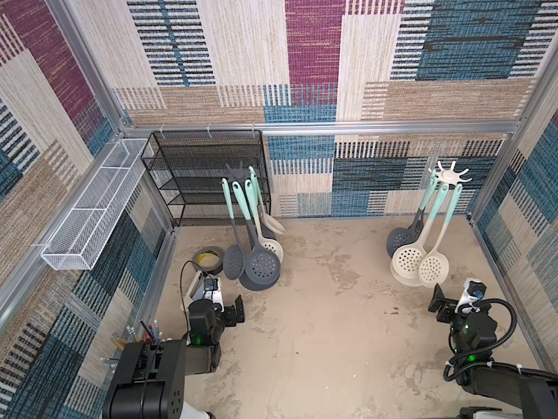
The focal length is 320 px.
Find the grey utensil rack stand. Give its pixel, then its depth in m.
(238, 175), 0.762 m
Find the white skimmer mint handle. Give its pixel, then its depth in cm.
(274, 225), 106.5 cm
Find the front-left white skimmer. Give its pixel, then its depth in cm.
(271, 248), 95.5 cm
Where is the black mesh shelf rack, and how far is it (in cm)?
(189, 166), 108.2 cm
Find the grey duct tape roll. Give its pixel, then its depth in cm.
(214, 271), 106.9 cm
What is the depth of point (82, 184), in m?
0.78
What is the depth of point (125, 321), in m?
0.97
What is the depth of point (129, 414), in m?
0.44
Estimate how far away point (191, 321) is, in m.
0.71
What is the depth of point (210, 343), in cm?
74.1
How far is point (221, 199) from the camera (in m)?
0.78
